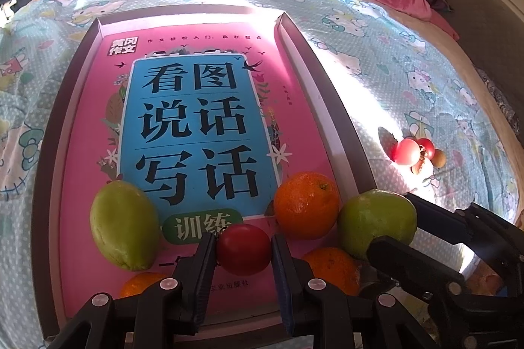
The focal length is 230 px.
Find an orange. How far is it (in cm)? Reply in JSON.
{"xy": [307, 205], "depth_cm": 12.4}
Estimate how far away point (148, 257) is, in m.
0.109
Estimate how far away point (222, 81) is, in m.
0.195
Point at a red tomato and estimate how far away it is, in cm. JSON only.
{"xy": [244, 249], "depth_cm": 11.2}
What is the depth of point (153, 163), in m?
0.153
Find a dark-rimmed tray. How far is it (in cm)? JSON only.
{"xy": [62, 133], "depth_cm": 13.6}
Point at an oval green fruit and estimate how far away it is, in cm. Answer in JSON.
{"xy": [124, 225], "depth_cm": 10.1}
